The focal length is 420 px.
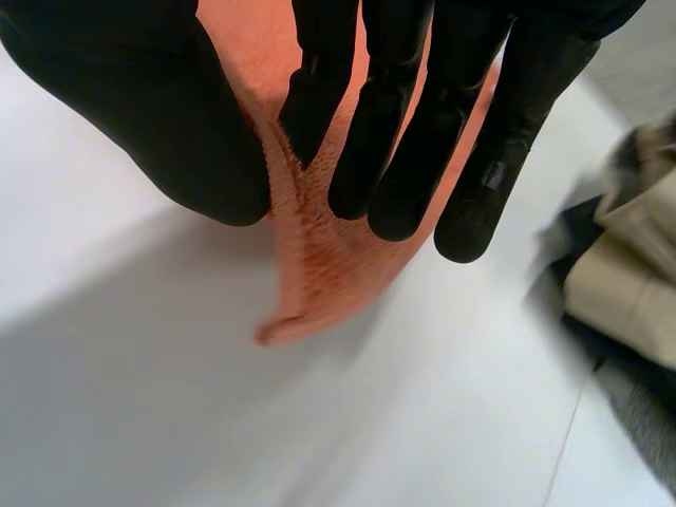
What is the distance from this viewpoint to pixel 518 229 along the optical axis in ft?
0.979

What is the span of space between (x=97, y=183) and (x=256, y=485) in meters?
0.126

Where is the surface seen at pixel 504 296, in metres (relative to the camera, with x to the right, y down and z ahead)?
(0.104, 0.028, 0.254)

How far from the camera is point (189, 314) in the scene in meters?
0.155

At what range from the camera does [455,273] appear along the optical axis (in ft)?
0.794

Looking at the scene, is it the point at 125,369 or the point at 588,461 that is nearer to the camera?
the point at 125,369

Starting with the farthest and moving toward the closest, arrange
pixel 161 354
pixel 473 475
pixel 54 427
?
pixel 473 475, pixel 161 354, pixel 54 427

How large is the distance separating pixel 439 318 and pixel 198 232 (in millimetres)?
128

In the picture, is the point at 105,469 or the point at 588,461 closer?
the point at 105,469

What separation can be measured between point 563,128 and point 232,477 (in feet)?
1.555

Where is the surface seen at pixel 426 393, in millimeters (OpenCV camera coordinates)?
(42, 66, 191)

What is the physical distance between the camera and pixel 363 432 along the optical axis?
0.548ft

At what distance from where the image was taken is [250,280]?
17.4cm

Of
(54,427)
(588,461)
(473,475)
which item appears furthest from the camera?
(588,461)

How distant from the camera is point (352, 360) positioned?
0.591ft

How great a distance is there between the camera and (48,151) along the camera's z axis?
0.158 m

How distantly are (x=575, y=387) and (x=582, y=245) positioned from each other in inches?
3.33

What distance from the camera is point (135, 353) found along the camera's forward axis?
5.51 inches

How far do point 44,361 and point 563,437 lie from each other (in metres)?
0.241

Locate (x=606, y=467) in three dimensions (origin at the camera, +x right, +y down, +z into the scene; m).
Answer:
(0.149, 0.119, 0.225)

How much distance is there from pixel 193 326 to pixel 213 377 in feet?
0.066

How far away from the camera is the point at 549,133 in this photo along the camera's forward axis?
42.4 centimetres

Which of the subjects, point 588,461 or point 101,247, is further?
point 588,461
